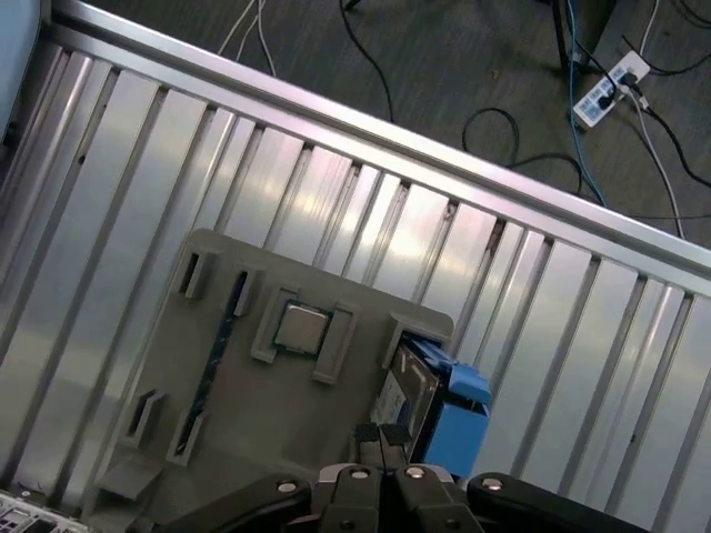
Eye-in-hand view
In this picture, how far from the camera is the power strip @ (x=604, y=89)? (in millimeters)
1179 mm from the camera.

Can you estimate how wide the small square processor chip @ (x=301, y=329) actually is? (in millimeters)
Something like 30 mm.

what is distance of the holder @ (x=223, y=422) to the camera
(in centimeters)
About 32.4 cm.

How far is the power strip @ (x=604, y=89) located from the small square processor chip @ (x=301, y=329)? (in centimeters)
Roughly 124.3 cm.

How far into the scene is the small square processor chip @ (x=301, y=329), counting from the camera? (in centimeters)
31.8 cm.

